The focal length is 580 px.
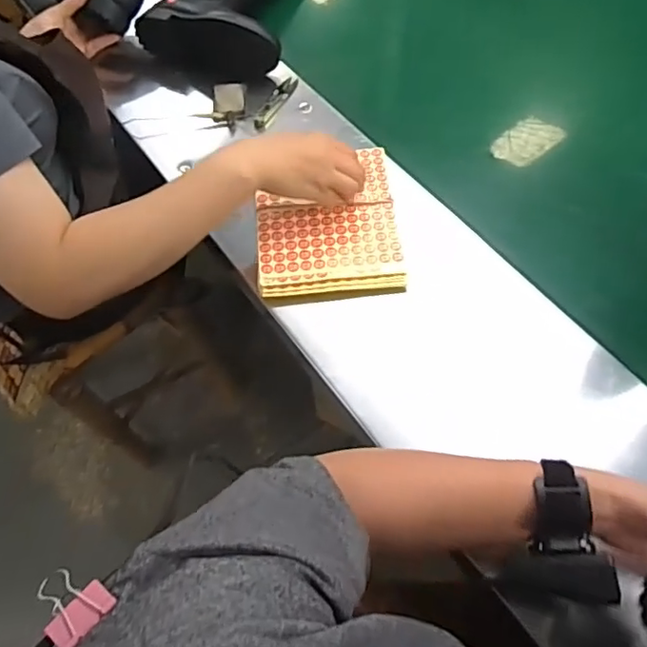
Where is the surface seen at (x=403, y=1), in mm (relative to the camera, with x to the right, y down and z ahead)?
(248, -1003, 1782)

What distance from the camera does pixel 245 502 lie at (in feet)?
1.083

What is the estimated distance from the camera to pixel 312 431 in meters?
1.344

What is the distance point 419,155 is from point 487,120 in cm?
23.7

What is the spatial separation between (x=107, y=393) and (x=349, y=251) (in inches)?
36.79

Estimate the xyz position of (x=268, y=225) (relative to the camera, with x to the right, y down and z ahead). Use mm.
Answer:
(-62, -109, 639)

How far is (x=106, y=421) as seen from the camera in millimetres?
1117

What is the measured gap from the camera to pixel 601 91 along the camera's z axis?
140.7cm

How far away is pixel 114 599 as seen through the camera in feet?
0.788

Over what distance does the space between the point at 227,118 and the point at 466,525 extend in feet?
1.869

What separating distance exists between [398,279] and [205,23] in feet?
1.484

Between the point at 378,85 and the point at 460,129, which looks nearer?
the point at 460,129

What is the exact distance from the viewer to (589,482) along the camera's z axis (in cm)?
42.6

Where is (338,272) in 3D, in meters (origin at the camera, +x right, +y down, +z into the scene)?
(0.015, -0.055, 0.615)

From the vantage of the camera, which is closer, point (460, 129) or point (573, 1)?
point (573, 1)

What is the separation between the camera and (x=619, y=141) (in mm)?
1406

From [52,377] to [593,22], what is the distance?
4.599ft

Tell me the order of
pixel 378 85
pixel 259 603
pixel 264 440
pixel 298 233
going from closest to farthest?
pixel 259 603 → pixel 298 233 → pixel 264 440 → pixel 378 85

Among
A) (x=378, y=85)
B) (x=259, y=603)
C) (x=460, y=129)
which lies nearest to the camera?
(x=259, y=603)

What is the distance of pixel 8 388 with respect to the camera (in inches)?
35.71

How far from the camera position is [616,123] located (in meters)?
1.412

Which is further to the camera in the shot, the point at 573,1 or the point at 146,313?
the point at 573,1

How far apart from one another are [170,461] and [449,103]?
1322 mm
